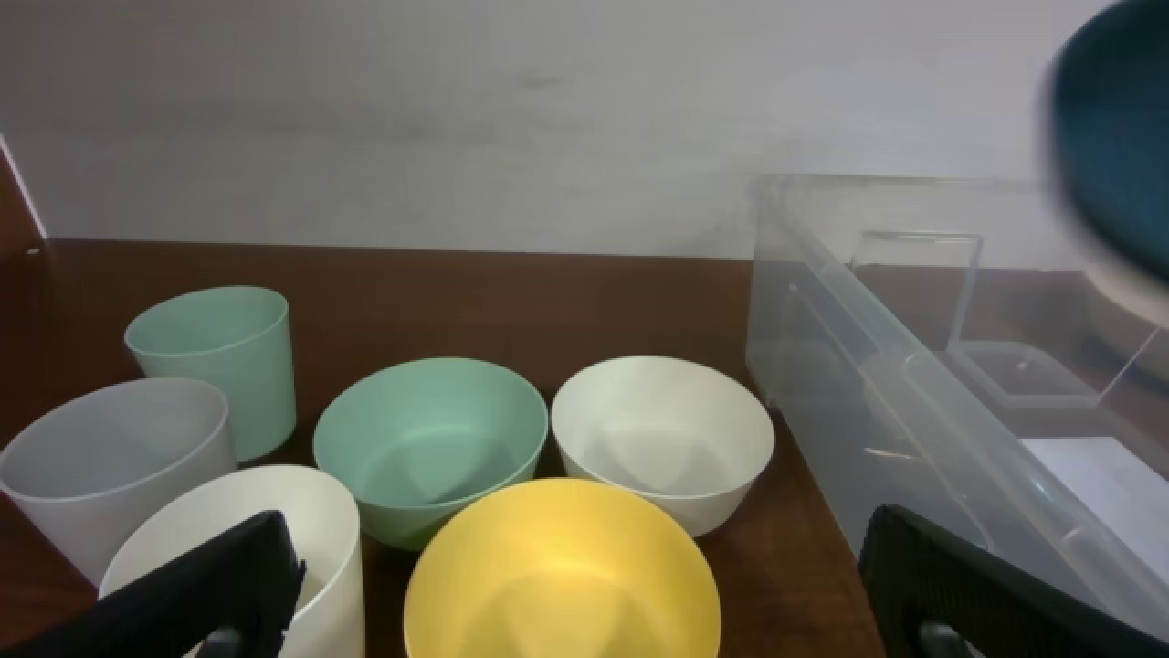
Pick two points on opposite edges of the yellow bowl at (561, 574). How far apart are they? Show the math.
True size ~ 11.7 cm
Edges: (417, 568), (707, 568)
Size in the image = 707 - 417 = 290 px
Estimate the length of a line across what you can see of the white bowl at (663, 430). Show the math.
True size ~ 11.9 cm
Edges: (564, 384), (754, 478)
Size in the image = sqrt((754 - 564)**2 + (478 - 384)**2) = 212 px
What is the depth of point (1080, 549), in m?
0.148
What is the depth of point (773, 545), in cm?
31.1
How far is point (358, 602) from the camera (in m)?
0.206
